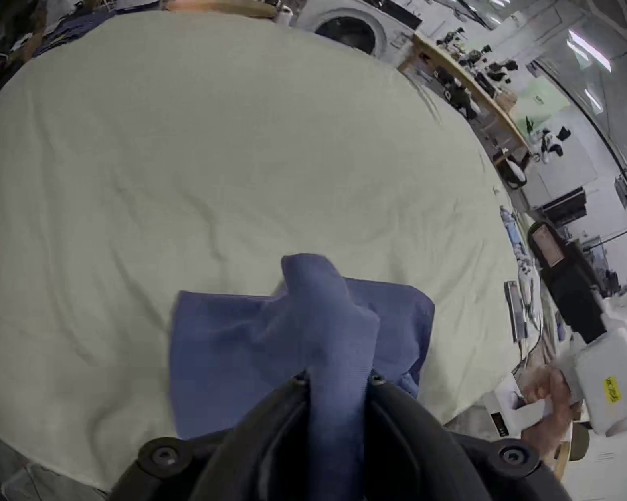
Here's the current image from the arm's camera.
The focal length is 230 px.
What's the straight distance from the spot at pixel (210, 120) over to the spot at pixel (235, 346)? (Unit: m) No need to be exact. It comes to 0.29 m.
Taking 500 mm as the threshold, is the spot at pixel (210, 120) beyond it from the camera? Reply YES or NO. NO
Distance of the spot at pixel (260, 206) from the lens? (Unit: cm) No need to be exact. I'd estimate 25 cm.
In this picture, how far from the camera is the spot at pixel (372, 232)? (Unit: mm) I'd estimate 306 mm.
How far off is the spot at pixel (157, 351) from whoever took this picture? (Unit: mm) Somewhere near 160 mm.
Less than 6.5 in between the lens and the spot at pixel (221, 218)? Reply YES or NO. NO
